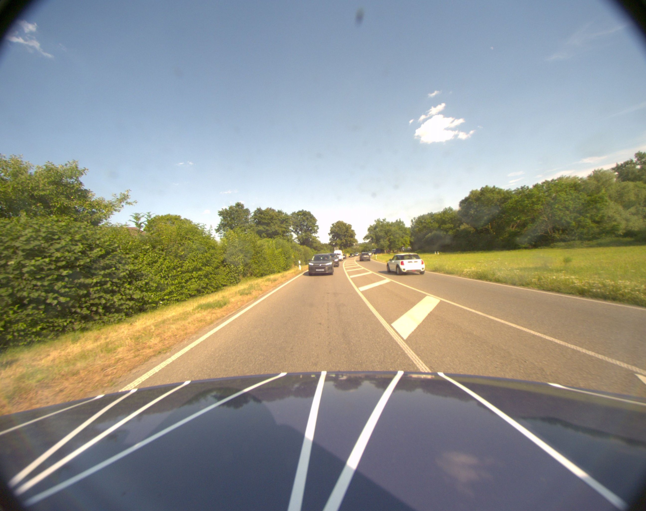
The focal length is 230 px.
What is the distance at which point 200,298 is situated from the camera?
9.80 metres

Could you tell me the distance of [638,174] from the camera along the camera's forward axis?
72923 mm

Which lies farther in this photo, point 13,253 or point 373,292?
point 373,292

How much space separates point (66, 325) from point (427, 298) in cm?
983

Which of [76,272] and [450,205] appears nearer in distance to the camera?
[76,272]

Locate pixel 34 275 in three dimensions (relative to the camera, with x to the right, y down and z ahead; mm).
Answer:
(-5946, 351, 4653)

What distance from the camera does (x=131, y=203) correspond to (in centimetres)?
890

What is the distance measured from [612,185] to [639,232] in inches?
1186

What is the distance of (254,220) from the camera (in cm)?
6456

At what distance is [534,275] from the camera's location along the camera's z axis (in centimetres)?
1047

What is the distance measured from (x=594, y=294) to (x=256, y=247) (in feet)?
52.5

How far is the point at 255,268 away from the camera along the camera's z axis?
624 inches

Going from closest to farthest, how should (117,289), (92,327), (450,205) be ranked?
(92,327), (117,289), (450,205)

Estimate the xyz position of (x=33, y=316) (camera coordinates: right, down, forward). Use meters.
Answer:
(-6.05, 1.22, 4.72)

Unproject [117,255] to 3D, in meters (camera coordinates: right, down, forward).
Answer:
(-6.02, -0.06, 6.59)

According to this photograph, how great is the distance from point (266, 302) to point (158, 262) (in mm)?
3816

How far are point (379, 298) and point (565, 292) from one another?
6.13 meters

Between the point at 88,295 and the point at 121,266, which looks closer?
the point at 88,295

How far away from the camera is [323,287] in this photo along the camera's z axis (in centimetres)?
1147

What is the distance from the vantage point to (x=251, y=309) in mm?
7370

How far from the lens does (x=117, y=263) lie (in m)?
6.52

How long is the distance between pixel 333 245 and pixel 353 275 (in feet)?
204

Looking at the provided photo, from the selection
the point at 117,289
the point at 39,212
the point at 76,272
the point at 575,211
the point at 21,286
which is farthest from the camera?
the point at 575,211
